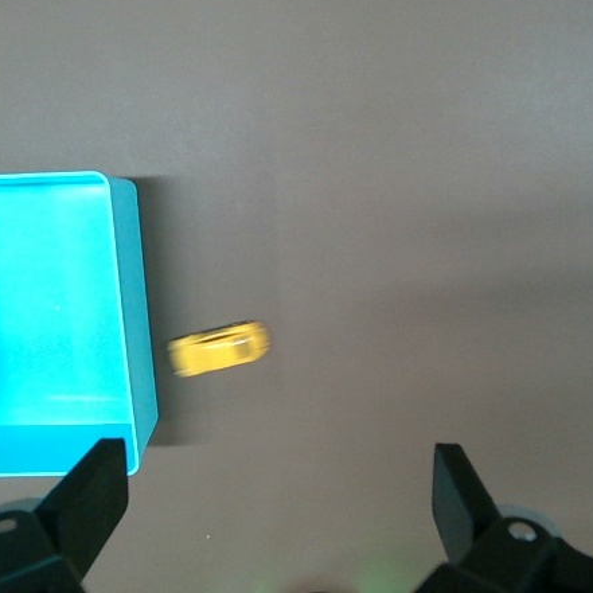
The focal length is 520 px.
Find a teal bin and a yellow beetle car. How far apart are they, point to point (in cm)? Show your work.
Teal bin: pixel (15, 276), depth ≈ 61.9 cm
Yellow beetle car: pixel (221, 347), depth ≈ 61.9 cm
Offset across the image ≈ 26.1 cm
Depth offset = 61.9 − 61.9 = 0.0 cm
Straight-line distance = √(offset across the image² + depth offset²) = √(26.1² + 0.0²) = 26.1 cm
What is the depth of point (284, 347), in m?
0.632
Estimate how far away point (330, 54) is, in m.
0.564
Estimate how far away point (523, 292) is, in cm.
61.4
